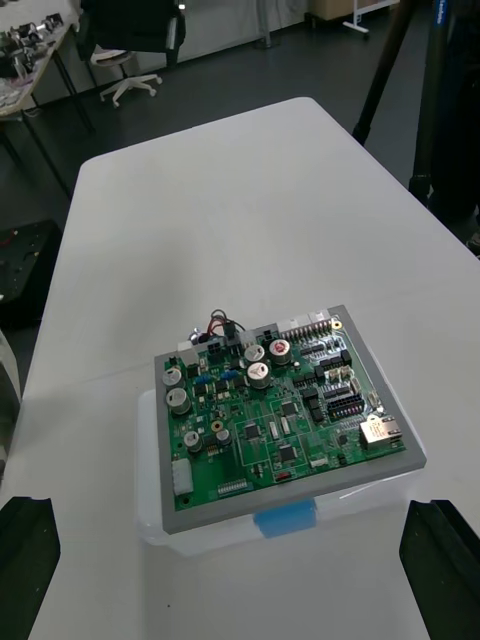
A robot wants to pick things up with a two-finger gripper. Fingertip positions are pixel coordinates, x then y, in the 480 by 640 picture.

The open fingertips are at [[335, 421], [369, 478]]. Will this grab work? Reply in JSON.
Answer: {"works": false, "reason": "slips"}

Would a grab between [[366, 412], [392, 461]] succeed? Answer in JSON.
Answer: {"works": true}

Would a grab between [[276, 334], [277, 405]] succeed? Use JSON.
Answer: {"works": false, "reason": "slips"}

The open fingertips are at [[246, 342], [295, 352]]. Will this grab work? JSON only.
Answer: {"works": false, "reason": "slips"}

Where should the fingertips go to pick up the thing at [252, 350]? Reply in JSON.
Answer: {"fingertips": [[253, 336], [254, 407]]}

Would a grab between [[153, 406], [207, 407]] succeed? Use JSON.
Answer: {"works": true}

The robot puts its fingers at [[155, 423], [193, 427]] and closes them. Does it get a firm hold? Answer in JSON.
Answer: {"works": false, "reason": "misses"}

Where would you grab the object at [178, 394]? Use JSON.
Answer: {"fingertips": [[160, 407], [200, 401]]}

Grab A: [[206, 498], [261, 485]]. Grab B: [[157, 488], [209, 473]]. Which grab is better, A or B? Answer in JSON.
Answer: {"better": "B", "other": "misses"}

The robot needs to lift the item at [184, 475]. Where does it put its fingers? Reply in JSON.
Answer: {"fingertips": [[159, 484], [206, 472]]}

